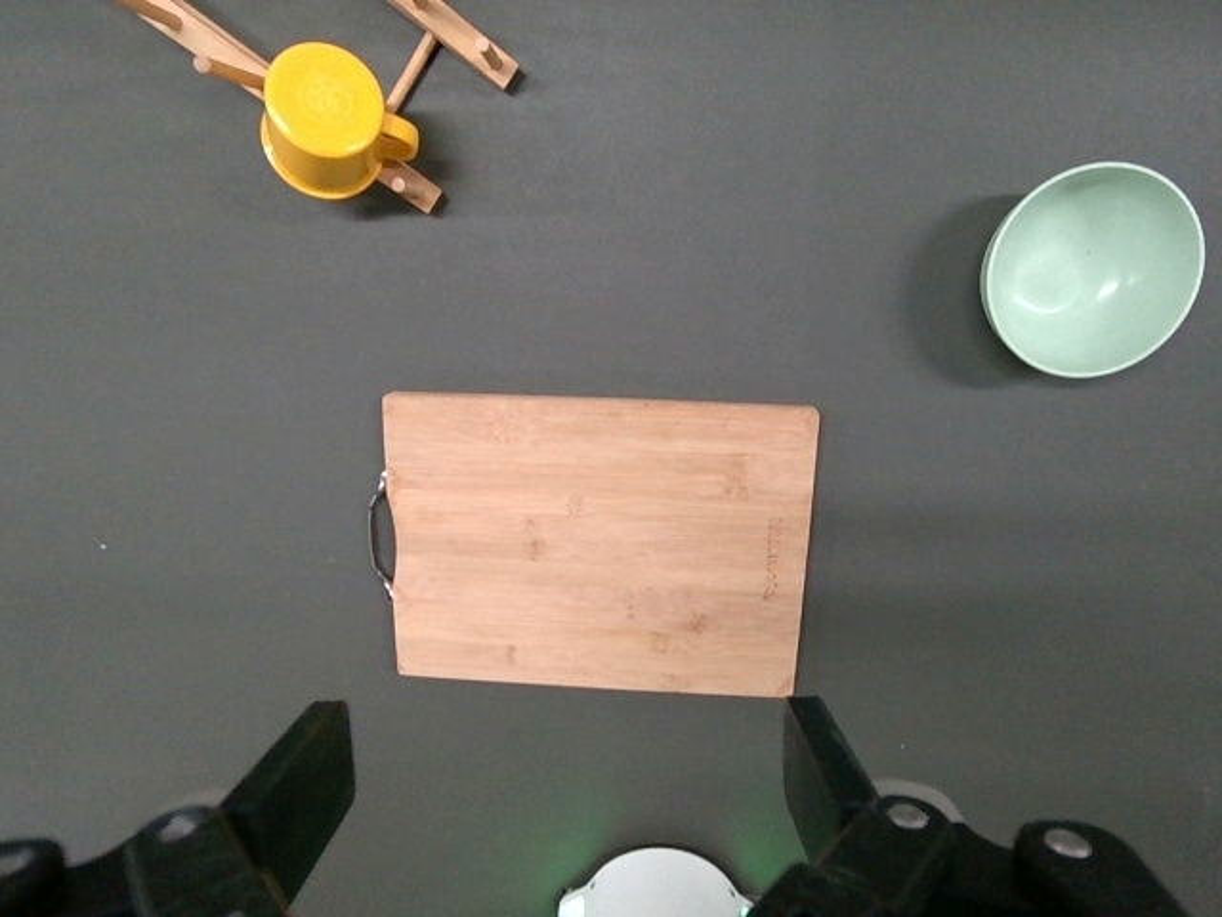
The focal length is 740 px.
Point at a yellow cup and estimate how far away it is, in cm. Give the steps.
Pixel: (329, 134)
Edge pixels: (276, 59), (370, 182)
Size in pixels = sqrt((370 - 276)^2 + (182 - 59)^2) = 155 px
Physical size: about 9.0 cm
Depth = focal length * physical size / size in pixels = 740 * 9.0 / 155 = 43.0 cm
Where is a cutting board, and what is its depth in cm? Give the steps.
Pixel: (592, 543)
Edge pixels: (395, 533), (807, 553)
Size in pixels = sqrt((807 - 395)^2 + (553 - 533)^2) = 412 px
Physical size: about 32.5 cm
Depth = focal length * physical size / size in pixels = 740 * 32.5 / 412 = 58.4 cm
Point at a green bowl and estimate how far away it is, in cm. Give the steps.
Pixel: (1093, 268)
Edge pixels: (1024, 199), (1166, 341)
Size in pixels = sqrt((1166 - 1024)^2 + (341 - 199)^2) = 201 px
Physical size: about 13.1 cm
Depth = focal length * physical size / size in pixels = 740 * 13.1 / 201 = 48.2 cm
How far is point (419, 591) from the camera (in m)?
0.60
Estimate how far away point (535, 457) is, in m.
0.57
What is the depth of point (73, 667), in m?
0.65
